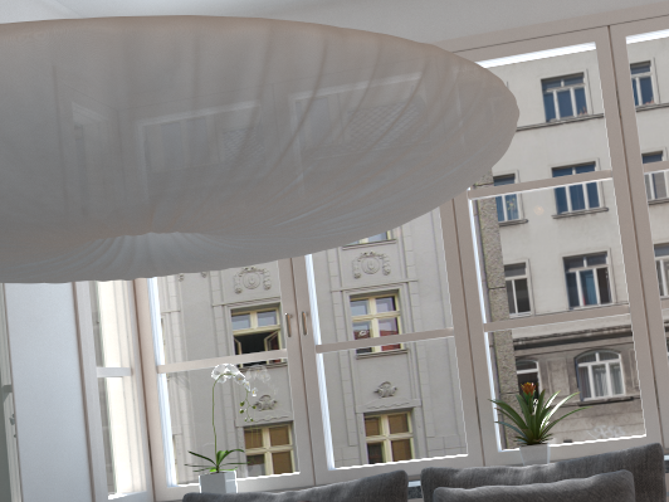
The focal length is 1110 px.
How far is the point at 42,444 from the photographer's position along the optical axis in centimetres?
389

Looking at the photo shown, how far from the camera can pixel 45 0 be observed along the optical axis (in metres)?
4.40

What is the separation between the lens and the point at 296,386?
449 centimetres

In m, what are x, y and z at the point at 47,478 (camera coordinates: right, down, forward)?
(-0.98, 0.78, 3.88)

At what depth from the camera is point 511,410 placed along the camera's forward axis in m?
3.97

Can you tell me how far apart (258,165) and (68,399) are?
2629 mm

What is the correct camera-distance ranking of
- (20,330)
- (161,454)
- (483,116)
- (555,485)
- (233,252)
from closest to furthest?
(483,116), (233,252), (555,485), (20,330), (161,454)

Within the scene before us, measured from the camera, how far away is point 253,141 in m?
1.64

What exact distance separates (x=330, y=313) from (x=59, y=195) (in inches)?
2432

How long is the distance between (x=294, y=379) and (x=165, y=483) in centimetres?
70

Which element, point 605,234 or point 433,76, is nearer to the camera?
point 433,76

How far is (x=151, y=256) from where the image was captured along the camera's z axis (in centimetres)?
232

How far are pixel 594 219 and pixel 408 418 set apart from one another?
14876 millimetres

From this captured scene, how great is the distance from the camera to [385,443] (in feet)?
201

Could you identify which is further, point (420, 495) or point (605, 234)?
point (605, 234)

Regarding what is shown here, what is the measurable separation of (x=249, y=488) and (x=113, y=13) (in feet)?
6.50

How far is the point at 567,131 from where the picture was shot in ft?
196

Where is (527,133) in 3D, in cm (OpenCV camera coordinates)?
(1058, -641, 6069)

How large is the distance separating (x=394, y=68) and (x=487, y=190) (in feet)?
9.07

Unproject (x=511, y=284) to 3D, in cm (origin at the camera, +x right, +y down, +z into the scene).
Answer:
(970, 186, 6051)

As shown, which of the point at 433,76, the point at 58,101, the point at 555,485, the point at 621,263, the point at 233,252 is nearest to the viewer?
the point at 58,101

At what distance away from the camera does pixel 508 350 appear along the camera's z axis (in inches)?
2328

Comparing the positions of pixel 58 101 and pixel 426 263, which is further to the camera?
pixel 426 263
